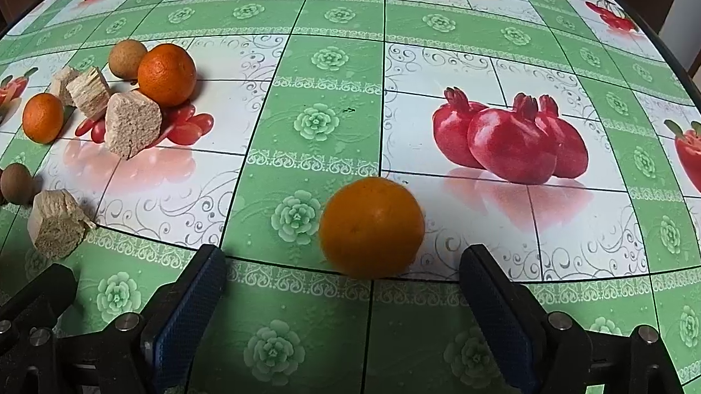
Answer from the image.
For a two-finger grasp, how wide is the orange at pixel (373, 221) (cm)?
From the image, the width of the orange at pixel (373, 221) is estimated at 3.2 cm.

